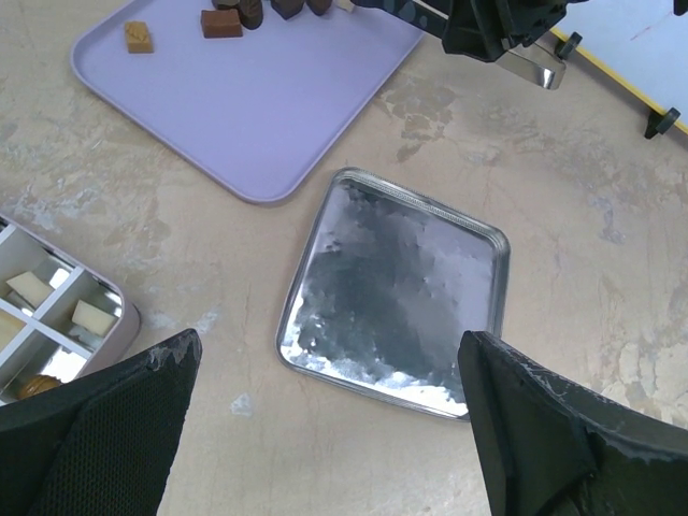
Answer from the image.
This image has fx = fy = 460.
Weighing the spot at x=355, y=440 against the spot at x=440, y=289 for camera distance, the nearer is the spot at x=355, y=440.
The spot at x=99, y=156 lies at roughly 38 centimeters from the camera.
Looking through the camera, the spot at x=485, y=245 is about 44 centimeters away.
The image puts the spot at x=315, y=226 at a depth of 40 centimeters.
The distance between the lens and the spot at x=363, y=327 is 39 centimeters.
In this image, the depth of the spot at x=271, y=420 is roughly 35 centimeters.
